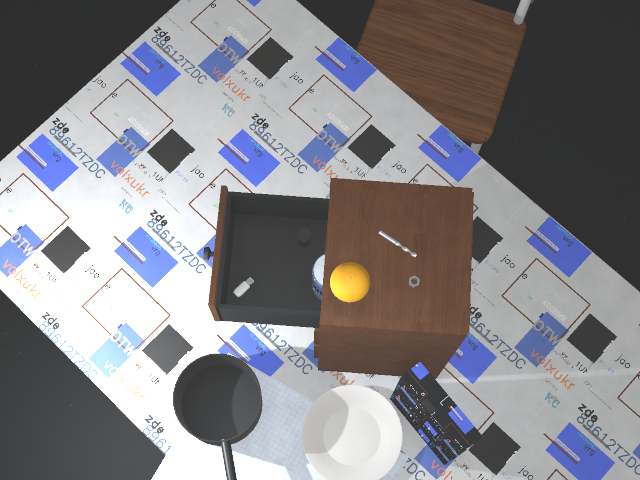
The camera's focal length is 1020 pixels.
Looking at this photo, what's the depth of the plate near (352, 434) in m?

It's 2.38 m away.

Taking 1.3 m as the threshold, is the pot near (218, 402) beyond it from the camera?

Yes.

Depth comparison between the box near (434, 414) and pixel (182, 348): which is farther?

Looks like pixel (182, 348).

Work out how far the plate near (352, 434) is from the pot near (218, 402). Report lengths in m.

About 0.32 m apart.

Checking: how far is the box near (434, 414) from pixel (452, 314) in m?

I'd say 0.26 m.

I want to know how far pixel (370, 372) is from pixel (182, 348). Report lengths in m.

I get 0.45 m.

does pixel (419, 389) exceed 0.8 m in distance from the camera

Yes.

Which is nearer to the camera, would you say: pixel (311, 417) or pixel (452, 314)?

That would be pixel (452, 314).

